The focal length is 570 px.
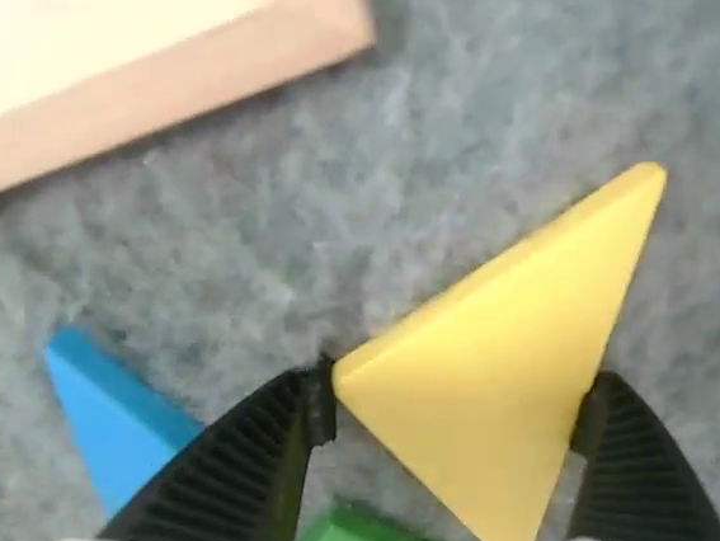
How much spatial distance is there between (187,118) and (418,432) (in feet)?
0.232

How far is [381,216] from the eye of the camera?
9.7cm

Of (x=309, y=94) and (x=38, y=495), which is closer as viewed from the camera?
(x=309, y=94)

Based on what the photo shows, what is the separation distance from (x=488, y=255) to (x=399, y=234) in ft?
0.053

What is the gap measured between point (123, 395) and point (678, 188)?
10.6 cm

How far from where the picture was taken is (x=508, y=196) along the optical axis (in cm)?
9.4

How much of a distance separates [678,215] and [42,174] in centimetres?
10.6

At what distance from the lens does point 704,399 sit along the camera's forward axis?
0.110 metres

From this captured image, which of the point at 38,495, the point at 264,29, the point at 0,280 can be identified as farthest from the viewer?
the point at 38,495

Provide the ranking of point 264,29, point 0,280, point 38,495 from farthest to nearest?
point 38,495, point 0,280, point 264,29

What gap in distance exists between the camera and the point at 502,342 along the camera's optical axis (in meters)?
0.103

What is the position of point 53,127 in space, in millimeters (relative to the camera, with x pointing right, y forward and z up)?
(-46, 90, 22)

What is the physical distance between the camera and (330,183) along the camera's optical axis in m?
0.095

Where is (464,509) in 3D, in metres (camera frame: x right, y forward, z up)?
(0.022, 0.121, -0.051)

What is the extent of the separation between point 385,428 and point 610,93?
7.2cm

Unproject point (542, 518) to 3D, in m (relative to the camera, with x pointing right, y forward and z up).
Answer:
(0.042, 0.130, -0.058)

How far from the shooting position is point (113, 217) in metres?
0.099

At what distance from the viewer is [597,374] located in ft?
0.365

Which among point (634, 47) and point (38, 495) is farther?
point (38, 495)

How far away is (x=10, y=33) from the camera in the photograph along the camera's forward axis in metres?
0.086

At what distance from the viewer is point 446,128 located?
9.0cm

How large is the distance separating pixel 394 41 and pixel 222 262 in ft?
0.152

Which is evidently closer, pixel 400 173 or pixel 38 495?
pixel 400 173
